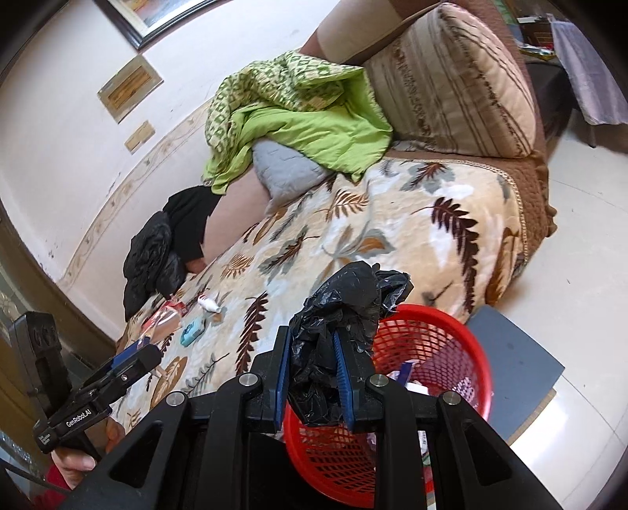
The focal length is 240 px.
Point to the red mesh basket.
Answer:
[432, 353]

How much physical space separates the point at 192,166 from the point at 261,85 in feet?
1.776

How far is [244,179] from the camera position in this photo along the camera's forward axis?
0.890m

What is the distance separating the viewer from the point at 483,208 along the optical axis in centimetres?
29.1

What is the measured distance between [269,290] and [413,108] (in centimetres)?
56.2

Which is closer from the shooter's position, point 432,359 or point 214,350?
point 432,359

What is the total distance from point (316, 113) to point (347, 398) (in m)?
0.840

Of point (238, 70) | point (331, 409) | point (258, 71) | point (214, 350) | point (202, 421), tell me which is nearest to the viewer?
point (202, 421)

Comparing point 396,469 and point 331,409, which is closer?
point 396,469

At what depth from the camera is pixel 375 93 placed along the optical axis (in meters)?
0.563

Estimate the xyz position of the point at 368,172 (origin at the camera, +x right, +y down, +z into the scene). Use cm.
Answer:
(15.3, -25.6, 57.9)

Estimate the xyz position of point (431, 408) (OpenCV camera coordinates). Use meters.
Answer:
(0.040, 0.046, 0.063)

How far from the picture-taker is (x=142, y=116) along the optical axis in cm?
81.2

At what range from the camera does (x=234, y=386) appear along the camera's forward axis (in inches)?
2.82

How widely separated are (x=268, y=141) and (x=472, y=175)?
70.0 cm

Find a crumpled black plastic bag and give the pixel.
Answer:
(345, 306)

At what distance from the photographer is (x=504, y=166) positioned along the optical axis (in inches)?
11.66

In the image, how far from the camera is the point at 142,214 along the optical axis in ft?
3.336

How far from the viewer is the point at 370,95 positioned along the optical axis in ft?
1.872
